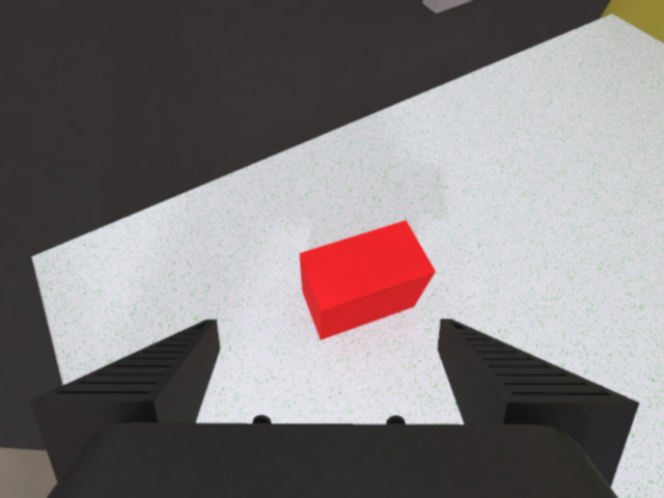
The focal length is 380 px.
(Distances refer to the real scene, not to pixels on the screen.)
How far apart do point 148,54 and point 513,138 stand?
5.603 ft

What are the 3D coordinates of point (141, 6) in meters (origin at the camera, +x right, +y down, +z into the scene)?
(-0.919, -1.164, 1.798)

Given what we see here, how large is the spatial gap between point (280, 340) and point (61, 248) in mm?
218

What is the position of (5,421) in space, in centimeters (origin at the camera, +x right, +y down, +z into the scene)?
(-78.7, 41.7, 88.6)

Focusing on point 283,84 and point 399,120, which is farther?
point 283,84

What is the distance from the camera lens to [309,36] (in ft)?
5.621

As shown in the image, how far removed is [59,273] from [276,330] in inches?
7.76

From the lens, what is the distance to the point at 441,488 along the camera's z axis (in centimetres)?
7.5

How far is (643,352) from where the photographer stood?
30.8 cm

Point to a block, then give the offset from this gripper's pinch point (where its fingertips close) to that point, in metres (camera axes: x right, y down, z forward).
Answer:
(363, 278), offset (0.023, -0.016, 0.095)

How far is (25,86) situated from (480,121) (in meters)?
1.827

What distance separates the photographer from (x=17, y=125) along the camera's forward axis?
1.378 meters

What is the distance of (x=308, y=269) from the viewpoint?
0.849 feet

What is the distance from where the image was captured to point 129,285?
0.318m

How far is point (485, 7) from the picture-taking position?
1.875 metres

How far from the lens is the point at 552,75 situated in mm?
480
